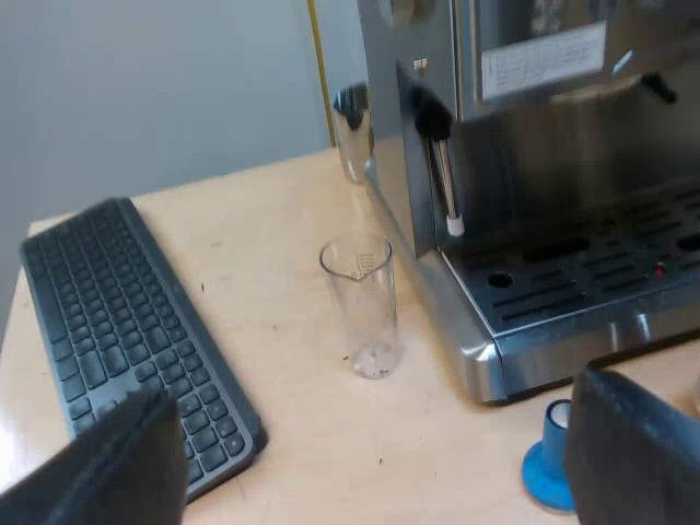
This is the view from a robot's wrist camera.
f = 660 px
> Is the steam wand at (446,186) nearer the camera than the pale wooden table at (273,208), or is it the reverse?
The steam wand.
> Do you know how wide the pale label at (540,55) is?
0.026 m.
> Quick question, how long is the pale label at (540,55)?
0.069 m.
